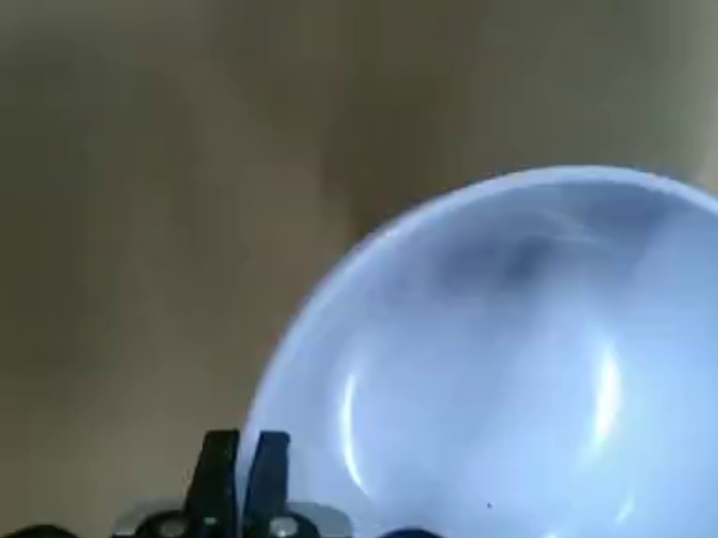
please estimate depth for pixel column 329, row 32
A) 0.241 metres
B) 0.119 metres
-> A
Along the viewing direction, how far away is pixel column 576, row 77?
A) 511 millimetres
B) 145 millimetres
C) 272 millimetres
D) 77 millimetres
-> C
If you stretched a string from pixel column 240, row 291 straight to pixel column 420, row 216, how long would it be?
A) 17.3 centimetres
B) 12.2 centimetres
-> B
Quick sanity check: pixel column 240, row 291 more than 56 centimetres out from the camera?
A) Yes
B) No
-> B
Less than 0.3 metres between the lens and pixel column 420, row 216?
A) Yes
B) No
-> A
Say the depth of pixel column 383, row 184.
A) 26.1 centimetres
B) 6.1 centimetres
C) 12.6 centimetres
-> A
